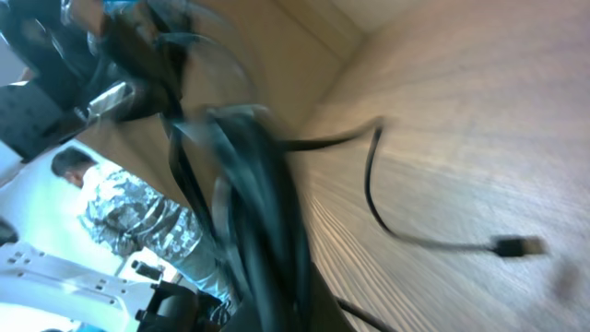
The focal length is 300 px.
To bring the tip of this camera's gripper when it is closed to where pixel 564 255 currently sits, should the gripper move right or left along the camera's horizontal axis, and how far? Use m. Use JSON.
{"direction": "right", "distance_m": 0.178}

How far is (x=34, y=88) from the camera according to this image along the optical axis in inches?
9.47

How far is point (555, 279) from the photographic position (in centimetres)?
19.0

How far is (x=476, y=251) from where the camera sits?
0.24 m

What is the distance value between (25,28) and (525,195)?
364mm

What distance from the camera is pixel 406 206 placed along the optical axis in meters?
0.35

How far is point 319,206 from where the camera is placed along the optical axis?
534 mm

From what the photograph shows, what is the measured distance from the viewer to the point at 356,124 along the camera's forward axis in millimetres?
602

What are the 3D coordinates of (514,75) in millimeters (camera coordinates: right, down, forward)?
(239, -97, 318)

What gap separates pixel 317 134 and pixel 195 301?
489mm

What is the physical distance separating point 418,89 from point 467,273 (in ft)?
1.02

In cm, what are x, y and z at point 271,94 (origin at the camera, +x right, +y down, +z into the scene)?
(-6.3, -21.8, 92.3)

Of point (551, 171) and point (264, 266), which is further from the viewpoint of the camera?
point (551, 171)

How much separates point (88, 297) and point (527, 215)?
0.47 meters

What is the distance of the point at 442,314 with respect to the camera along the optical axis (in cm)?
23.9

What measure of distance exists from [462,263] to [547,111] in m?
0.15

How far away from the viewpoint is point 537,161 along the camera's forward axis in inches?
9.56

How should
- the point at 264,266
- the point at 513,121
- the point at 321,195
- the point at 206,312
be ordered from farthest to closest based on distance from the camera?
the point at 321,195
the point at 206,312
the point at 513,121
the point at 264,266

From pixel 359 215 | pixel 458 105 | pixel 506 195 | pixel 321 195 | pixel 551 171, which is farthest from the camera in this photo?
pixel 321 195

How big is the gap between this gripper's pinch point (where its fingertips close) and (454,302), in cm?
20.6

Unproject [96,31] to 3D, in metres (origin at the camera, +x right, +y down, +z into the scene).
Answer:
(-0.108, -0.073, 0.163)

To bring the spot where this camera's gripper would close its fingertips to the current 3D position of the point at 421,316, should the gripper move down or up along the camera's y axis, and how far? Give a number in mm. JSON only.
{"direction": "down", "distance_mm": 94}

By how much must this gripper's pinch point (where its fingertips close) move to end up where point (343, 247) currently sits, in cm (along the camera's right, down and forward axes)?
(7.0, 7.7, 31.0)

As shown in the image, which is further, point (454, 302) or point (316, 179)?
point (316, 179)

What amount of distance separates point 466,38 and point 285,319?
50.4 centimetres

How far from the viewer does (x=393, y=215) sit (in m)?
0.36
